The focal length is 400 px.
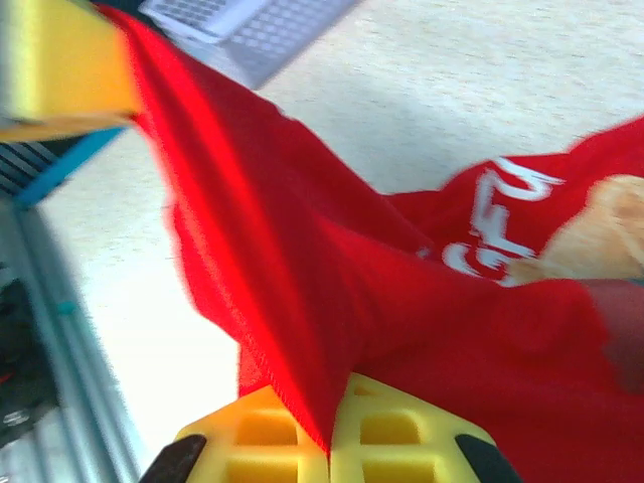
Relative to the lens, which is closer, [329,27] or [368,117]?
[368,117]

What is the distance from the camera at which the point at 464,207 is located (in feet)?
0.913

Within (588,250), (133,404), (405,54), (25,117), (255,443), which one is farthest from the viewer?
(405,54)

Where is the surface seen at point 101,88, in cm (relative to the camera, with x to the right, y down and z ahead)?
(-6.0, -4.3, 10.6)

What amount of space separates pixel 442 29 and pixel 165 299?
1.404 feet

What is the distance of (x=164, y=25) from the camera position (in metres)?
0.572

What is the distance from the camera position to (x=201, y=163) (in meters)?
0.082

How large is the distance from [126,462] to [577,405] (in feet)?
1.061

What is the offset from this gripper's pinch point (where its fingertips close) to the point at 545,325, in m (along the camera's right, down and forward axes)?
(0.111, 0.006, 0.105)

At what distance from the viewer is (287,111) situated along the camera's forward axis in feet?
1.554

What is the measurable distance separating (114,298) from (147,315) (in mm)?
57

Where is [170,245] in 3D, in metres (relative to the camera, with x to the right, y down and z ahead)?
(-0.165, -0.001, 0.424)

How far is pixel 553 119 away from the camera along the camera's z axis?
0.341 m

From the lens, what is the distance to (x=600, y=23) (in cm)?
37.8

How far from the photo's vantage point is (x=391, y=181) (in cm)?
36.6

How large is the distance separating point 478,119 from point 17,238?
60.0 centimetres

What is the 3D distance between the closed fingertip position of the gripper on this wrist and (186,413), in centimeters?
27.0

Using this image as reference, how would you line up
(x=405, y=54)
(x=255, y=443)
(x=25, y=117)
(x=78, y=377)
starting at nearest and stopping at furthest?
(x=255, y=443) → (x=25, y=117) → (x=78, y=377) → (x=405, y=54)

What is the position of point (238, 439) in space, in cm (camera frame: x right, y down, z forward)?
(-1.4, 3.2, 6.4)

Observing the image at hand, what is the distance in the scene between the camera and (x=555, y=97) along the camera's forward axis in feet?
1.155

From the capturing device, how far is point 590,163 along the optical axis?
0.922 ft

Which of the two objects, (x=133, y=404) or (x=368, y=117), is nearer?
(x=133, y=404)

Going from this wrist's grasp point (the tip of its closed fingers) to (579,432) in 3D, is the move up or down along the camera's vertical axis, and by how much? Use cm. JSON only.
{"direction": "down", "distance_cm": 5.3}

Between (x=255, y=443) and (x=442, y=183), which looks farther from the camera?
(x=442, y=183)

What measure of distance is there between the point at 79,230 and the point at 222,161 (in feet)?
1.640

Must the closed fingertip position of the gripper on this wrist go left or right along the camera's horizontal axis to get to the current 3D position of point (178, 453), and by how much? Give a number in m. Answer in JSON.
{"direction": "left", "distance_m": 0.023}

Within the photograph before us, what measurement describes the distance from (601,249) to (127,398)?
388 mm
